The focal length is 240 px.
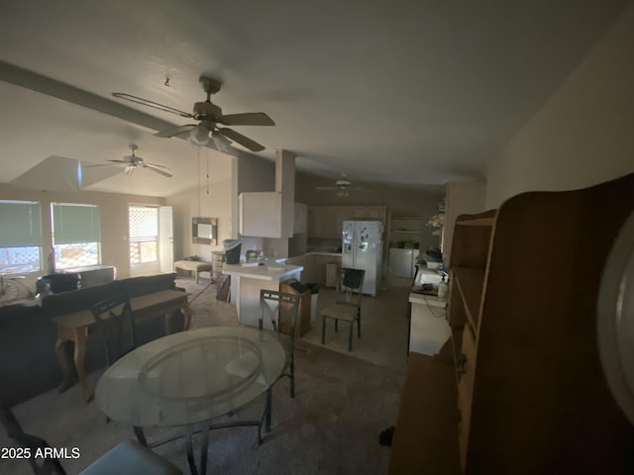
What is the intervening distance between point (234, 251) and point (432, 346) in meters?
2.96

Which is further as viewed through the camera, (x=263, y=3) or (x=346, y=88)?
(x=346, y=88)

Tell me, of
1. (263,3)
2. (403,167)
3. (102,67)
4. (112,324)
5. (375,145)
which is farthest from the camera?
(403,167)

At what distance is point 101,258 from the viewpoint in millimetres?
6168

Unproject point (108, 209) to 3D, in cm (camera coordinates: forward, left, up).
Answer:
(630, 539, 73)

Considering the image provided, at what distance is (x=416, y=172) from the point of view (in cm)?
404

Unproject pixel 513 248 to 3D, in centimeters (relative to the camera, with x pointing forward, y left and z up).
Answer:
(58, -47, -3)

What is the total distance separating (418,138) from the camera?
7.86 feet

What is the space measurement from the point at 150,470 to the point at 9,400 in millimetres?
2016

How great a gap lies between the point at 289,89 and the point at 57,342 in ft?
9.82

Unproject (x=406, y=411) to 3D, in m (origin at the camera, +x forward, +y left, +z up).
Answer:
(1.22, -0.45, -0.87)

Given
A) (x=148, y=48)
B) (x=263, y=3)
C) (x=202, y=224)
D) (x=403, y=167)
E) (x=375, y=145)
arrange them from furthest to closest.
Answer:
(x=202, y=224) > (x=403, y=167) > (x=375, y=145) > (x=148, y=48) > (x=263, y=3)

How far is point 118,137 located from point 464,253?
15.7 ft

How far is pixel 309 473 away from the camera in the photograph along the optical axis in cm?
159

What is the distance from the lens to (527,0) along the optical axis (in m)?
0.87

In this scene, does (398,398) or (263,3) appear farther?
(398,398)

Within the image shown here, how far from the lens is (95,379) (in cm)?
243

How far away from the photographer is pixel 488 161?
2965 millimetres

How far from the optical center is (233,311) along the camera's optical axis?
4.32m

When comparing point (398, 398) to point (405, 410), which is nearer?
point (405, 410)

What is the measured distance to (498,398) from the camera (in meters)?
0.62

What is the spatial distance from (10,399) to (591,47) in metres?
4.44

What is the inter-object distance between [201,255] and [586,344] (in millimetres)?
7485
